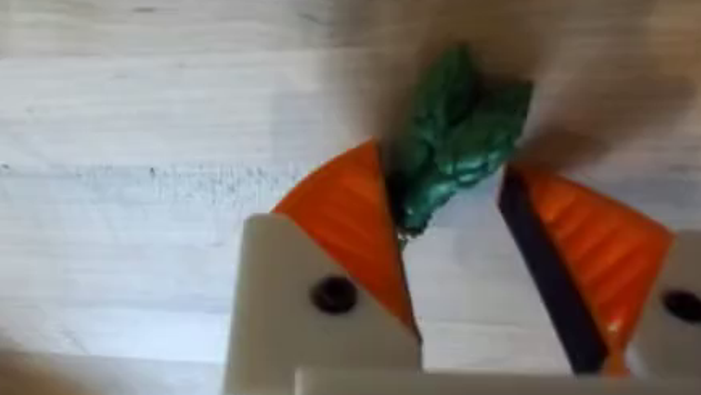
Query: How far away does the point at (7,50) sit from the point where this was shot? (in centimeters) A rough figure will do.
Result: 19 centimeters.
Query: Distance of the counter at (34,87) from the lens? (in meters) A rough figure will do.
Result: 0.20 meters.
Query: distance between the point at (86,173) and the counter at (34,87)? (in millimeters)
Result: 39 millimeters.
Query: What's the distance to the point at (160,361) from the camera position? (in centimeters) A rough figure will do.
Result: 32 centimeters.
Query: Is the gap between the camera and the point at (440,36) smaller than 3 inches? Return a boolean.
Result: False
